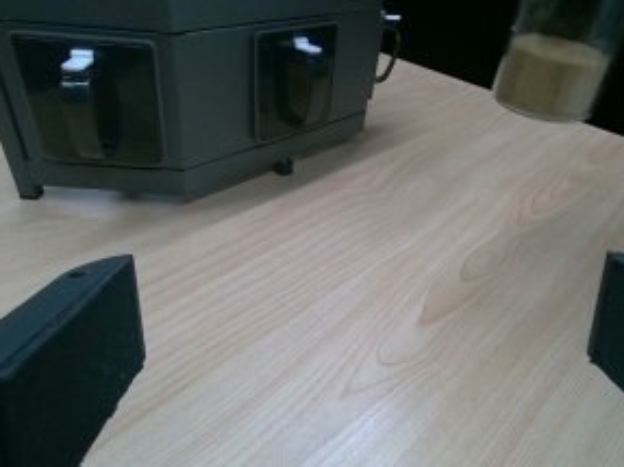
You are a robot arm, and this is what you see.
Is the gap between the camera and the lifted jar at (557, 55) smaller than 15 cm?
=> No.
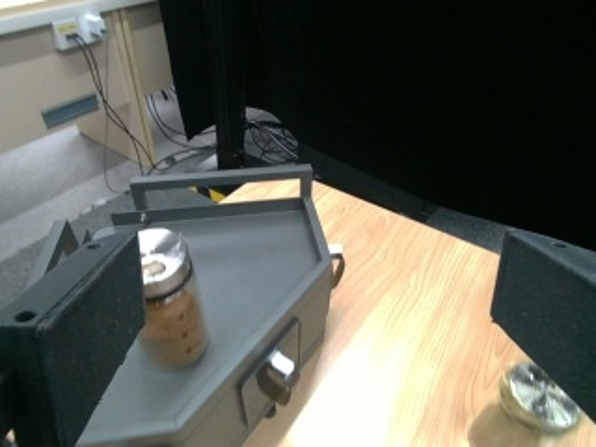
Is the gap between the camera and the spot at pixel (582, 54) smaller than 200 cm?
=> Yes.
